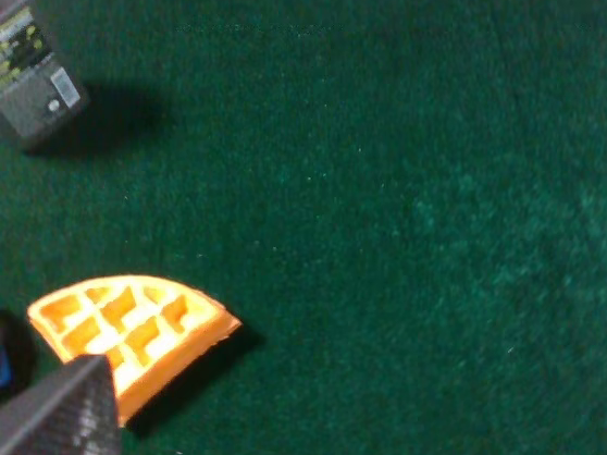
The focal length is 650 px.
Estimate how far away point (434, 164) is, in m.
0.447
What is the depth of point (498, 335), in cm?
39.3
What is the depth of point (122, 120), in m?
0.464
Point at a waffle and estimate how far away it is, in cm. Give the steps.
Position in the image: (150, 323)
Opposite edges: (97, 278), (177, 372)
Apparent size = √((177 - 97)² + (372 - 278)²) = 123 px
Actual size ≈ 7.0 cm
Distance from the camera = focal length × actual size / apparent size = 650 × 7.0 / 123 = 37.0 cm
